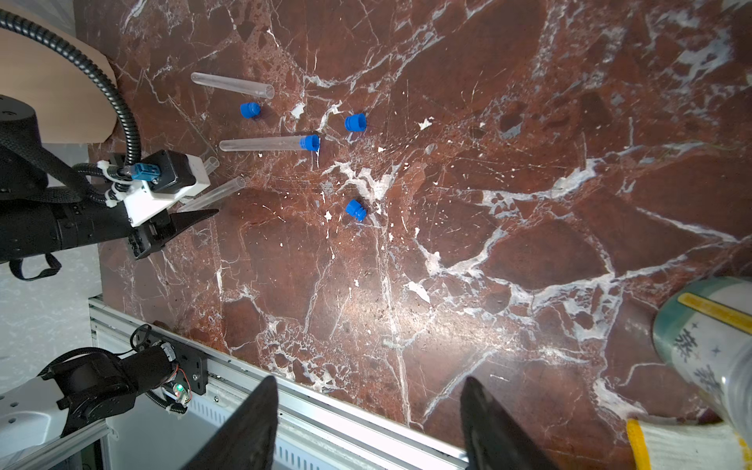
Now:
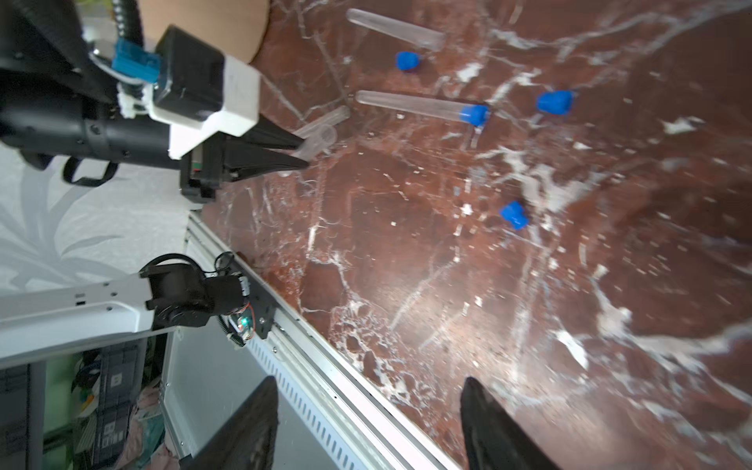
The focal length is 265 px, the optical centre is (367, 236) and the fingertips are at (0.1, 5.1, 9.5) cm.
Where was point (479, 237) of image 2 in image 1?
[342, 233]
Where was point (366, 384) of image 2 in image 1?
[301, 389]
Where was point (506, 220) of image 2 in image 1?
[353, 215]
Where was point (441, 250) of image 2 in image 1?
[321, 254]
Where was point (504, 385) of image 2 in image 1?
[391, 338]
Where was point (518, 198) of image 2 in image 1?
[356, 197]
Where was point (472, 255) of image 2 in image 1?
[342, 249]
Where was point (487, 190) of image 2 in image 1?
[336, 196]
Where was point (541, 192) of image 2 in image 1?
[369, 188]
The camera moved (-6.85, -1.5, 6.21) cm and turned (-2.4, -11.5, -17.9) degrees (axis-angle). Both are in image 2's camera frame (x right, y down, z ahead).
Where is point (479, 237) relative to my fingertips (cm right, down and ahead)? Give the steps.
Match in image 1: (342, 233)
Lens distortion: small
Without the rotation = (342, 233) rotated by (2.4, 11.5, 17.9) degrees = (398, 223)
Parallax in x = 398 - 479 = -81 px
Pixels from centre = 398 - 367 = 31 px
Depth = (focal length × move right - pixels from centre × move ahead) / parallax = (265 × (-6.85) - 31 × 6.21) / (-81) = (-1815.25 - 192.51) / (-81) = -2007.76 / (-81) = 24.8 cm
Right of the camera ≈ 10.6 cm
Down from the camera ≈ 0.0 cm
Offset = (right, down, depth) - fingertips = (10.6, 0.0, 24.8) - (0.1, 5.1, 9.5) = (10.5, -5.1, 15.3) cm
Between the fingers? no
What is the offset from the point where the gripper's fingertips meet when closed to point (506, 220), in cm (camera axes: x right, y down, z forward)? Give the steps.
Match in image 1: (353, 215)
Lens distortion: small
Without the rotation = (353, 215) rotated by (2.4, 11.5, 17.9) degrees = (415, 209)
Parallax in x = 415 - 506 = -91 px
Pixels from centre = 415 - 367 = 48 px
Depth = (focal length × move right - pixels from centre × move ahead) / parallax = (265 × (-6.85) - 48 × 6.21) / (-91) = (-1815.25 - 298.08) / (-91) = -2113.33 / (-91) = 23.2 cm
Right of the camera = (x - centre x) × depth / focal length = (506 - 367) × 23.2 / 265 = 12.2 cm
Down from the camera = (y - centre y) × depth / focal length = (220 - 236) × 23.2 / 265 = -1.4 cm
Offset = (right, down, depth) - fingertips = (12.2, -1.4, 23.2) - (0.1, 5.1, 9.5) = (12.1, -6.5, 13.7) cm
Between the fingers? no
